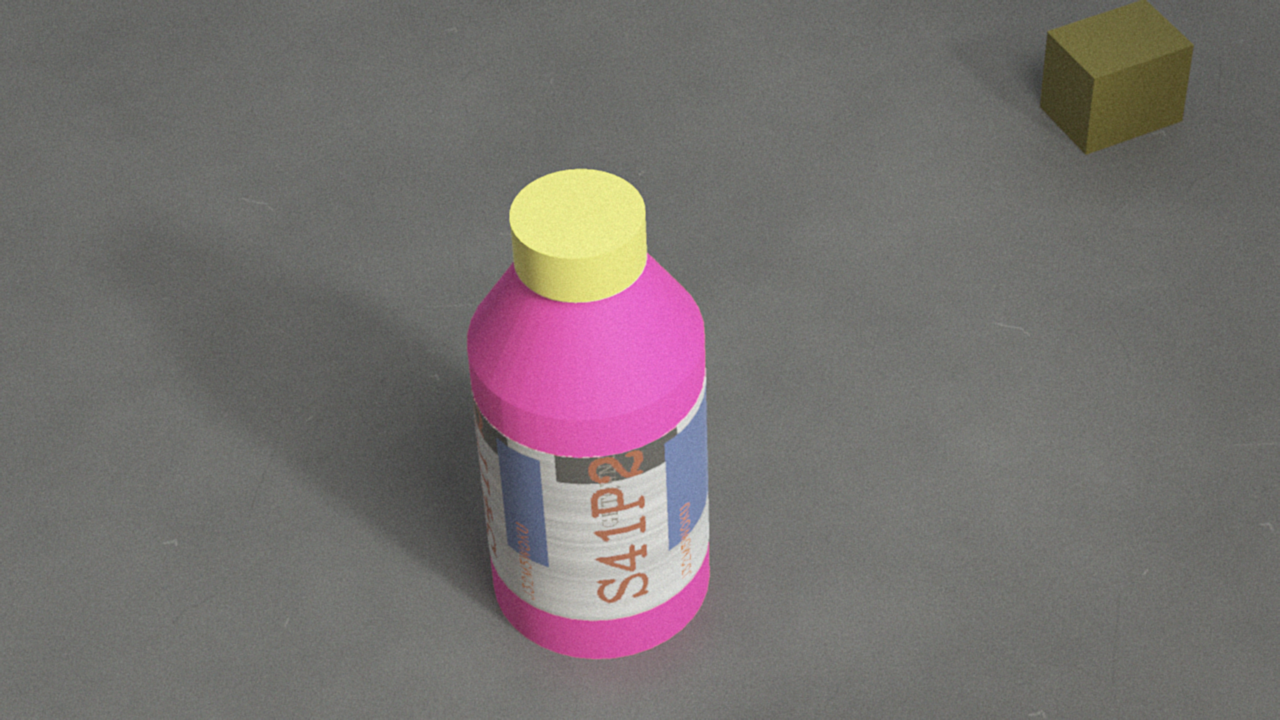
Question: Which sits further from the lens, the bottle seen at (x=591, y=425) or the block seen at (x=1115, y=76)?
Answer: the block

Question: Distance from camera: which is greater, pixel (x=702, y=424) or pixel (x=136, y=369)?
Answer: pixel (x=136, y=369)

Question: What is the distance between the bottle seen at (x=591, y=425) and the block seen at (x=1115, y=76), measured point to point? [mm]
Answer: 249 mm

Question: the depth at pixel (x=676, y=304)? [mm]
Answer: 571 mm

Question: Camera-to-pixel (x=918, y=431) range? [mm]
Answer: 671 mm

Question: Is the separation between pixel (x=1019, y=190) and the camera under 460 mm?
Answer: no

